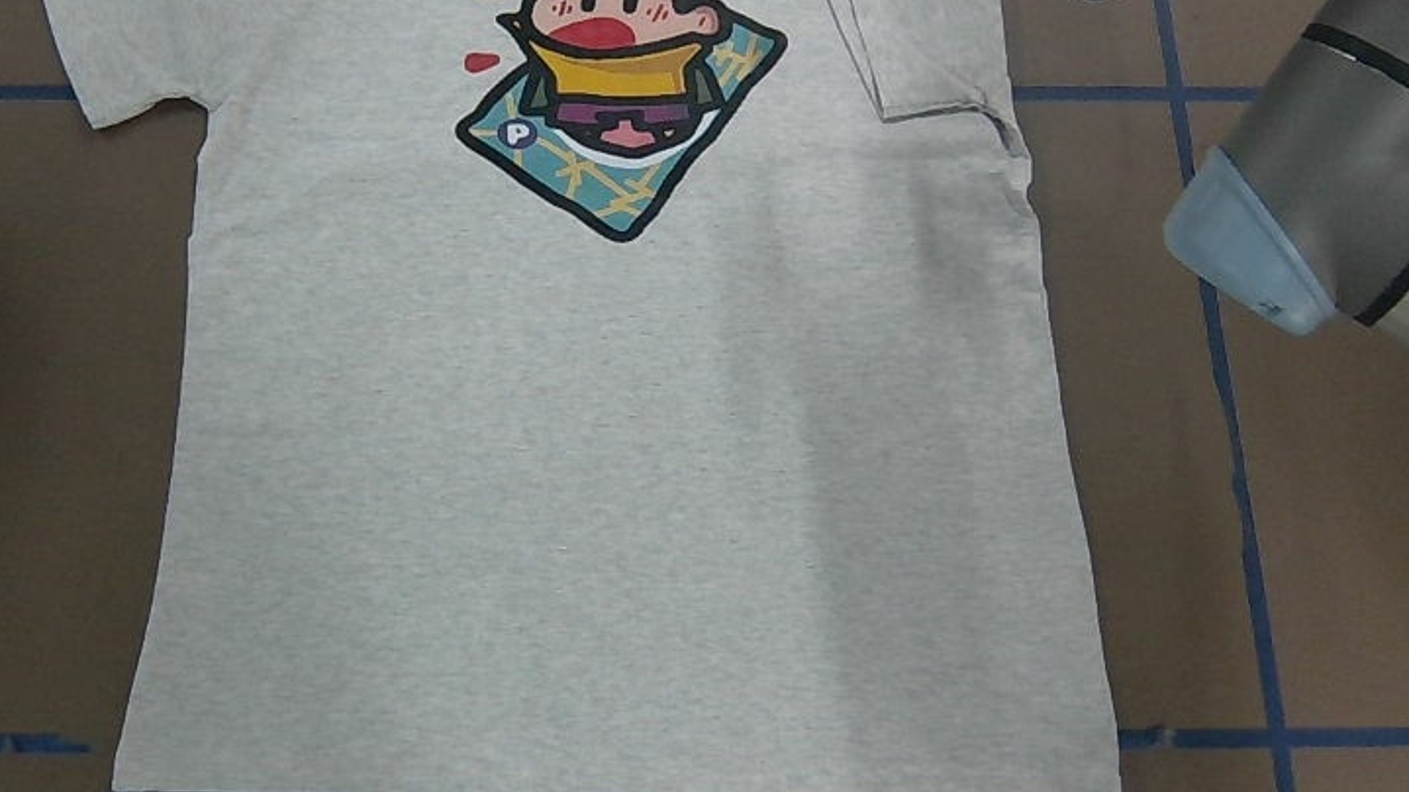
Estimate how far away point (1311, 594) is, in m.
0.791
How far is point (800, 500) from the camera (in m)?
0.803
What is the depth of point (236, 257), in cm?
85.4
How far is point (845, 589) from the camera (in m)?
0.785
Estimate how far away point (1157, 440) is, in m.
0.822
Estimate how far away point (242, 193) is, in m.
0.866
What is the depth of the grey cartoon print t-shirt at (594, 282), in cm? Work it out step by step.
Edges: (152, 326), (1035, 237)
Physical size ~ 55.1 cm
Size in pixels = sqrt((1035 - 152)**2 + (326 - 237)**2) = 887 px
Focal length ~ 1370 px
Depth = focal length * physical size / size in pixels = 1370 * 55.1 / 887 = 85.1 cm
